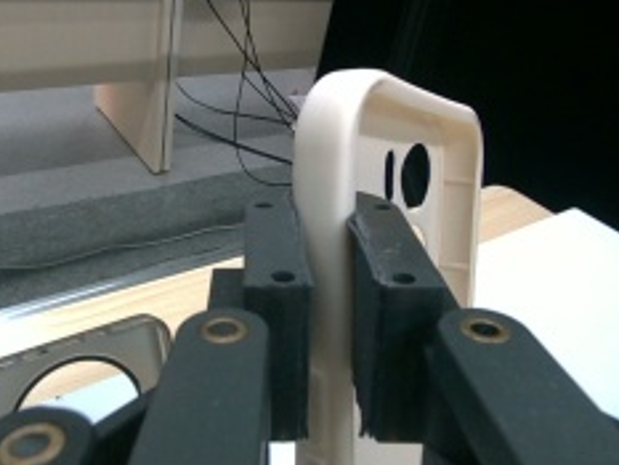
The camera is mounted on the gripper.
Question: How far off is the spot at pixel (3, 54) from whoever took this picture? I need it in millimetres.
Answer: 1402 mm

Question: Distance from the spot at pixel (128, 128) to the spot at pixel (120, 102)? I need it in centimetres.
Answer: 10.1 cm

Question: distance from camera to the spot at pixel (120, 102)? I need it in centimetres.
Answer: 195.0 cm

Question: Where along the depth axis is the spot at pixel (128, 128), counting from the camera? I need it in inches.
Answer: 76.5 in

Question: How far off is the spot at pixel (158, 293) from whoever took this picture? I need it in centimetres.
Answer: 48.5 cm

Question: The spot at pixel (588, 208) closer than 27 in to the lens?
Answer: No

